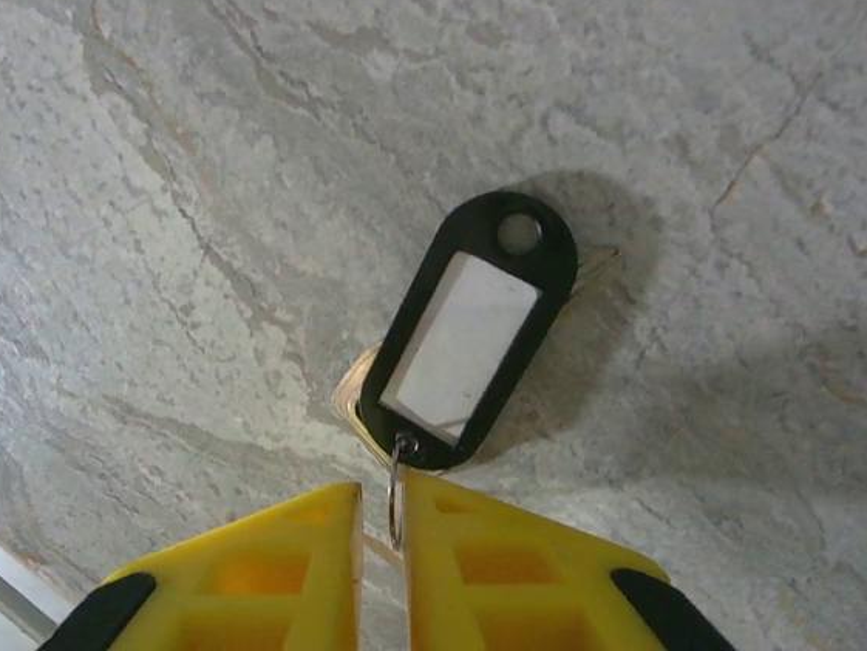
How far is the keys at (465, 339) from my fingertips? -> about 1.2 inches
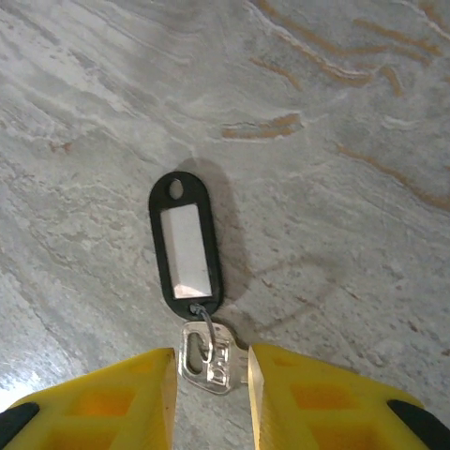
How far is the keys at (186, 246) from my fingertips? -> about 1.6 inches
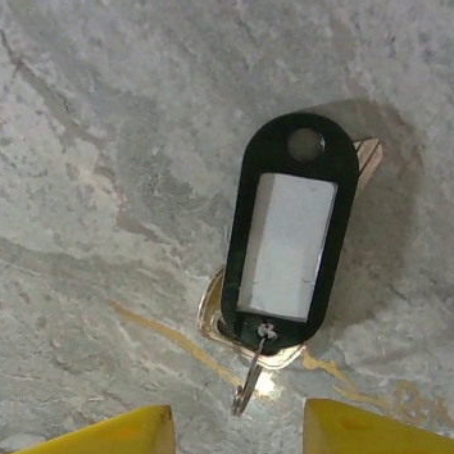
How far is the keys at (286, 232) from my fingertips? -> about 1.5 inches
